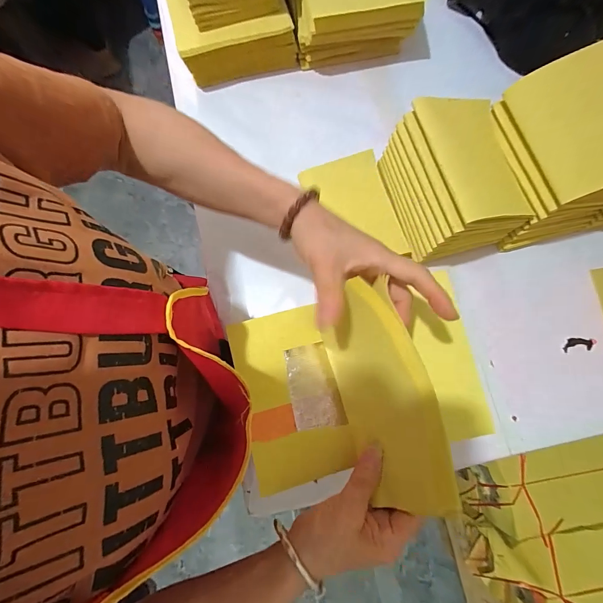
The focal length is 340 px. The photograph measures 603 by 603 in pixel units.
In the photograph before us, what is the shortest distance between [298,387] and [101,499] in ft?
0.62

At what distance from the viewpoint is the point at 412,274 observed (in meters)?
0.25

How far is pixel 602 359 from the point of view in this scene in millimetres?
432

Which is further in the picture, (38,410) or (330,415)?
(330,415)

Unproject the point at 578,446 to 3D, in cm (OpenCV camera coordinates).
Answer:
(68.9, 35.9, 83.2)

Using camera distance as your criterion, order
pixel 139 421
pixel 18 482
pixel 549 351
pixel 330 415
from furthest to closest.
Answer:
pixel 549 351 > pixel 330 415 > pixel 139 421 > pixel 18 482

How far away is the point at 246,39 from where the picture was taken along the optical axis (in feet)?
1.56

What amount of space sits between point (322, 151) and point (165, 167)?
1.101 ft

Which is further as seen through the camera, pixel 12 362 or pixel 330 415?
pixel 330 415

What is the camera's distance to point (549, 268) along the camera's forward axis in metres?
0.45

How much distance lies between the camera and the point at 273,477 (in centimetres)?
29.9

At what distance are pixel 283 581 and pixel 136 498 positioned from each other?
0.16m

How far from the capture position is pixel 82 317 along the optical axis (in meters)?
0.17

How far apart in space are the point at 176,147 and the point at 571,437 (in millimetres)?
553

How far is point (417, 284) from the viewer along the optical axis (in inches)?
9.67

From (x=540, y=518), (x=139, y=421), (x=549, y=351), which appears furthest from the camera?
(x=540, y=518)

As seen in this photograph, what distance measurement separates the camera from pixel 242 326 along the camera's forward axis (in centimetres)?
32.2

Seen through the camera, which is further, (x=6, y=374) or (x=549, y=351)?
(x=549, y=351)

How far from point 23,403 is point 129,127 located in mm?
233

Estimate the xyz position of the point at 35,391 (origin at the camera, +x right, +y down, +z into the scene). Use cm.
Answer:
(-11.6, 3.9, 14.6)

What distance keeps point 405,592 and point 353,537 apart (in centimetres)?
128.8

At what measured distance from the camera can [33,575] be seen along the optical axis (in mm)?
134

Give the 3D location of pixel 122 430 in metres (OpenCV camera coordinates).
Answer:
(-0.091, 0.066, 0.171)
